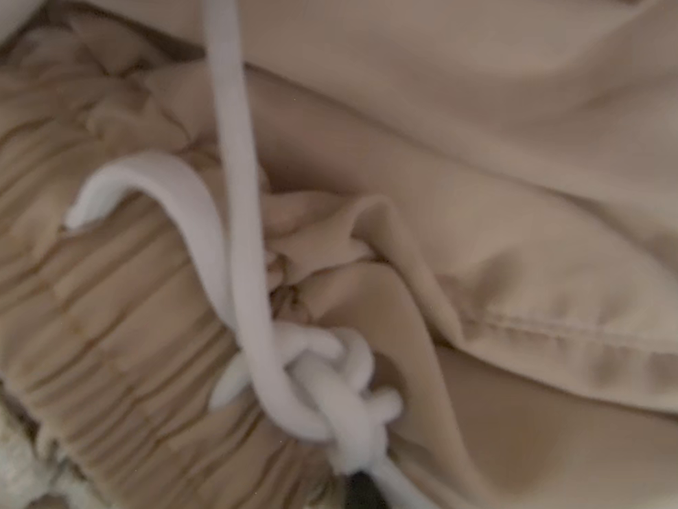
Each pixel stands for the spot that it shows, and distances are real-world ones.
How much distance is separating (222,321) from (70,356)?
0.98 inches

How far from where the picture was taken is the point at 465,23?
81 millimetres

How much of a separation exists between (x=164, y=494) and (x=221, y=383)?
0.71 inches

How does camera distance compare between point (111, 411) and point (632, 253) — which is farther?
point (632, 253)

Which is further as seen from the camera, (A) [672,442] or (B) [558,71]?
(A) [672,442]

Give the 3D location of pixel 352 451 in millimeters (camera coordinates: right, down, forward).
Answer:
(2, 33, 84)

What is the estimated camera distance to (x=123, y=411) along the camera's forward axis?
0.07 metres

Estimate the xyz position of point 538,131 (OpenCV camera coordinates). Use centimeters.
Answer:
(3.6, -2.2, 9.2)

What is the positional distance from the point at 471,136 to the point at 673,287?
0.167 feet

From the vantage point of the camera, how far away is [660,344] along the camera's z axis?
0.356ft

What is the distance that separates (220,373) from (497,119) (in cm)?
6.7

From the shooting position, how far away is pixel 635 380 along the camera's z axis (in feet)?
0.36

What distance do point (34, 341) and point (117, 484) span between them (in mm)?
25

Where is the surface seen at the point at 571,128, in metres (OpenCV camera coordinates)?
(0.042, -0.022, 0.093)

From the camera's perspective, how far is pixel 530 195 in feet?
0.32

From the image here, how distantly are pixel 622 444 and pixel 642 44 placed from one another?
0.07m

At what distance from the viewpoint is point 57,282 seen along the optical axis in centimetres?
6.9

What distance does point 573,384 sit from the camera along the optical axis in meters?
0.11

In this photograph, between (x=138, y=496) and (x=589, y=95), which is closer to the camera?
(x=138, y=496)

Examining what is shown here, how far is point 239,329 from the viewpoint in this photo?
0.08 meters

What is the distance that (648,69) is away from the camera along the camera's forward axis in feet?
0.29
